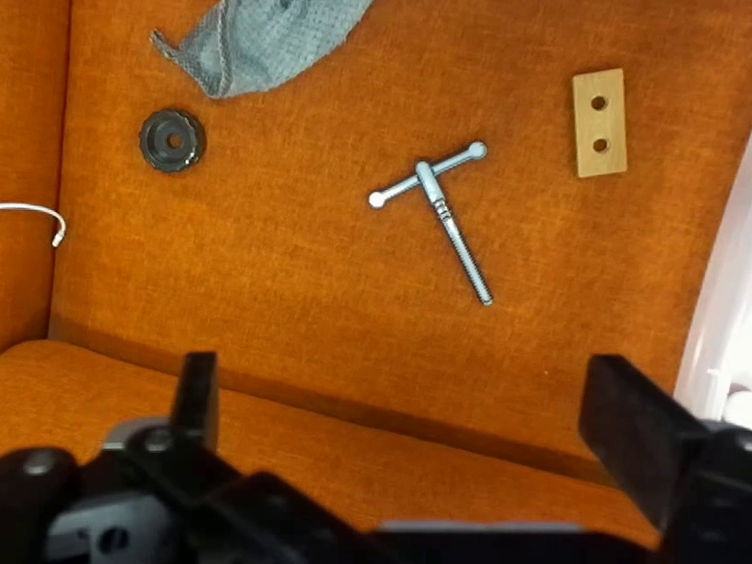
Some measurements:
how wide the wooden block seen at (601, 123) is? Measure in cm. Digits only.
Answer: 4.2
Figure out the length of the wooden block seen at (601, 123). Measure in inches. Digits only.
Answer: 3.4
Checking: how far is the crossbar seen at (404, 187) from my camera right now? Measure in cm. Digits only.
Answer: 64.2
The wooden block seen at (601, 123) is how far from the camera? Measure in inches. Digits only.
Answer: 23.0
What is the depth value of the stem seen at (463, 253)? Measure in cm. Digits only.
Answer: 64.5
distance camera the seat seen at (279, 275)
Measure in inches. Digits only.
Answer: 27.2
